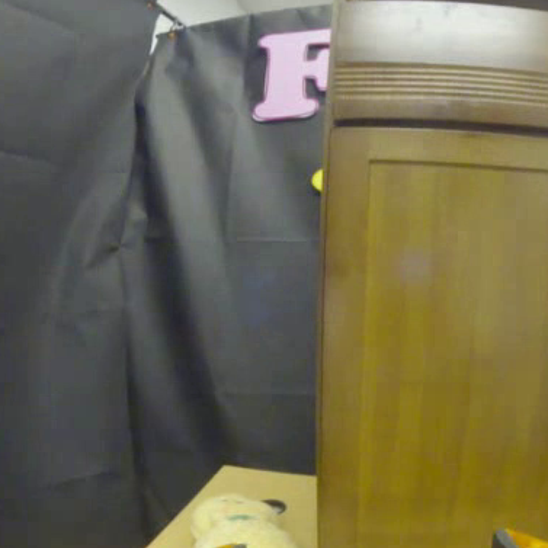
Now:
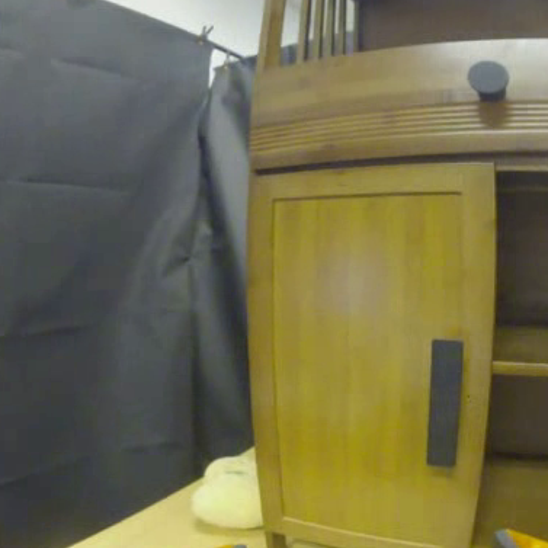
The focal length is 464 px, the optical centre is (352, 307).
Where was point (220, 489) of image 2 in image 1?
[229, 533]
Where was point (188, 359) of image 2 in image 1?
[115, 368]
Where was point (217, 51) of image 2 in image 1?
[163, 17]
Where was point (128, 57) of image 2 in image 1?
[76, 14]
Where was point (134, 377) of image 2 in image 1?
[56, 390]
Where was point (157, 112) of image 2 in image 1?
[95, 74]
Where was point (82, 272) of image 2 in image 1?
out of view
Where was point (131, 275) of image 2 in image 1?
[53, 265]
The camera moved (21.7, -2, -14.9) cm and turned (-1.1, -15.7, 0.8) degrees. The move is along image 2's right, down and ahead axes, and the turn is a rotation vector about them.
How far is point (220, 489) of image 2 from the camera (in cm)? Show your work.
In image 1: (229, 533)
Lens distortion: too large to triangulate
Depth by eye ≈ 71.1 cm
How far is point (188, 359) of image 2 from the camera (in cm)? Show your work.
In image 1: (115, 368)
Lens distortion: too large to triangulate
Depth by eye ≈ 140.8 cm
